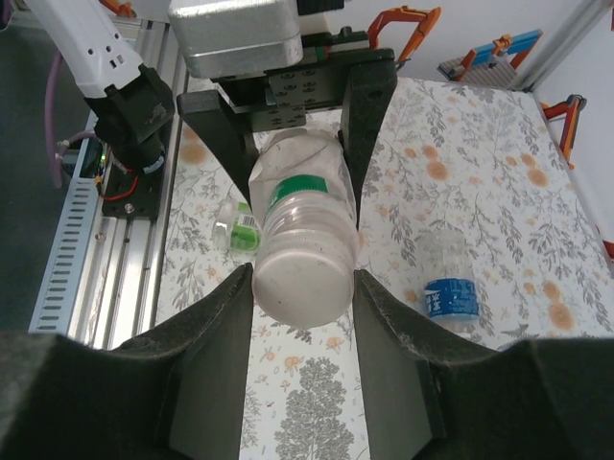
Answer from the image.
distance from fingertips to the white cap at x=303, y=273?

9 millimetres

